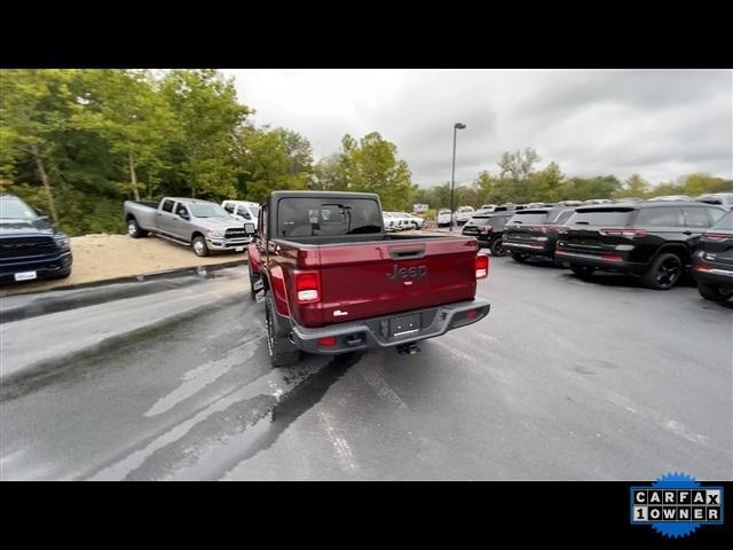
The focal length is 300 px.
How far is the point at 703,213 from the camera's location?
281 inches

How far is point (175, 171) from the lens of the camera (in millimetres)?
20234

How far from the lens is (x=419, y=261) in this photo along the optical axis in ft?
9.31

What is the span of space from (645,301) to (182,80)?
74.8ft

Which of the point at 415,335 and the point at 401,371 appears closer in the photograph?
the point at 415,335

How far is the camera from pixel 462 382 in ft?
10.4

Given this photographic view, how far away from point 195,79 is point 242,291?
17.0m

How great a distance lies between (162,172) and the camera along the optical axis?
66.3 ft

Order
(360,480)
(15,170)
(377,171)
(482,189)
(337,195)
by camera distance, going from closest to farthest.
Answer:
(360,480)
(337,195)
(15,170)
(377,171)
(482,189)

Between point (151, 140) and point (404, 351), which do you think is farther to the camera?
point (151, 140)

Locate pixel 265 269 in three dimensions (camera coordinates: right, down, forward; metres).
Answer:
(-1.40, -0.07, 4.10)

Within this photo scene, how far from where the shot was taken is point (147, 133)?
15070mm

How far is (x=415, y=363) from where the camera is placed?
141 inches

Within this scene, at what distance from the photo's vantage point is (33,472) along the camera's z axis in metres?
2.04

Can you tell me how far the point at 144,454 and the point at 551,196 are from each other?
62.2m

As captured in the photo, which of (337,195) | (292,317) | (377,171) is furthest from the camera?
(377,171)

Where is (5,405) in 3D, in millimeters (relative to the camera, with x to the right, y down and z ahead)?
(-3440, 1238, 2828)

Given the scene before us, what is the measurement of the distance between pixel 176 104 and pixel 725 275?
23.2 meters

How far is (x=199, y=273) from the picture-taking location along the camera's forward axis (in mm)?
8953

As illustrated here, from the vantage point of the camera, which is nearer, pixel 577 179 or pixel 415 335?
pixel 415 335

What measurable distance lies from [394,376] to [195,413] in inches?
77.1

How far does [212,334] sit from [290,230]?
6.77 feet

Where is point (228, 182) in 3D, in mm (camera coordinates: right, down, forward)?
(-9829, -6567, 21156)
